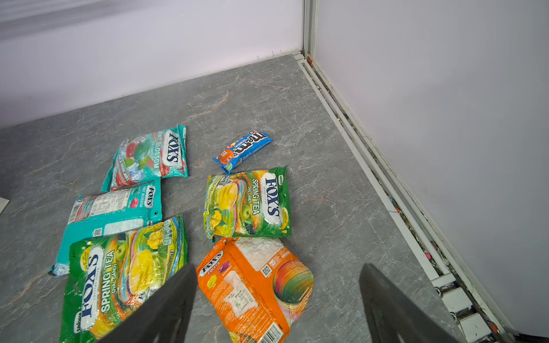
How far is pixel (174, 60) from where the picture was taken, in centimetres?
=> About 56 centimetres
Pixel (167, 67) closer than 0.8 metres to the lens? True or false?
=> True
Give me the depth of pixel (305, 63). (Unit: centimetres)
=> About 59 centimetres
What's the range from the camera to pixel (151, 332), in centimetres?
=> About 7 centimetres
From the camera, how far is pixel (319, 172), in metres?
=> About 0.37 metres
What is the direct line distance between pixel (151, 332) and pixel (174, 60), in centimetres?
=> About 65 centimetres
